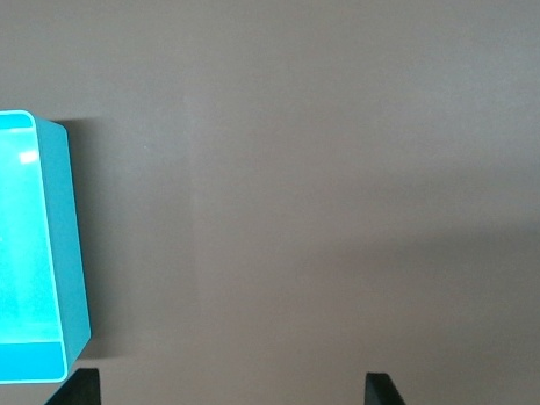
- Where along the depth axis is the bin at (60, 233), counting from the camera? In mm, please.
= 542
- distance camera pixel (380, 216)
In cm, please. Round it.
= 60
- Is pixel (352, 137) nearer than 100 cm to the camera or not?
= yep
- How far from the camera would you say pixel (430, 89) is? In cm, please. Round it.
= 59
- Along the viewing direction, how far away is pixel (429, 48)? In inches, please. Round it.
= 23
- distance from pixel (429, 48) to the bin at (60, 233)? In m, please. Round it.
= 0.51
